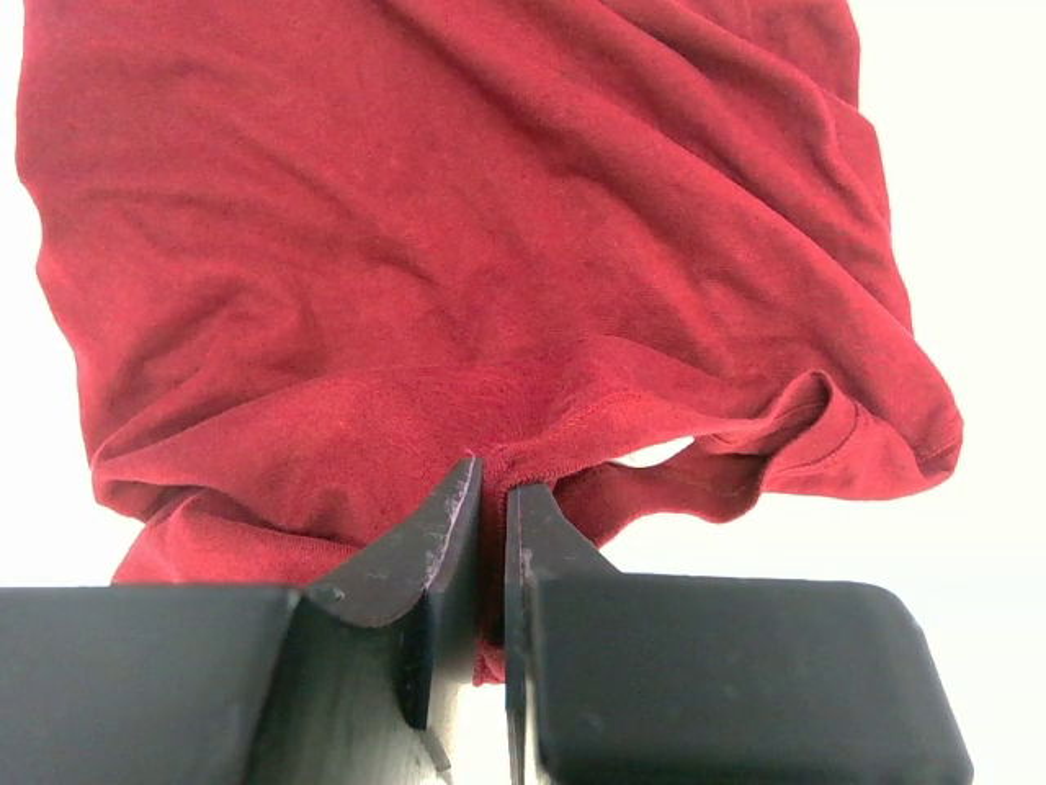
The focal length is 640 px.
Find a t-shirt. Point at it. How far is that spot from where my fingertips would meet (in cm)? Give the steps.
Where the fingertips would meet: at (492, 475), depth ≈ 14.9 cm
T-shirt: at (368, 244), depth ≈ 24.5 cm
Forward = object depth − fingertip depth = 24.5 − 14.9 = 9.6 cm
Right of the fingertips ≈ -5.1 cm
Down from the fingertips ≈ -7.8 cm
Distance = √(forward² + right² + down²) = √(9.6² + (-5.1)² + (-7.8)²) = 13.4 cm
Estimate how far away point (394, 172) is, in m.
0.247
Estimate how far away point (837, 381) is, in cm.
27.7
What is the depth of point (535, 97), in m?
0.244
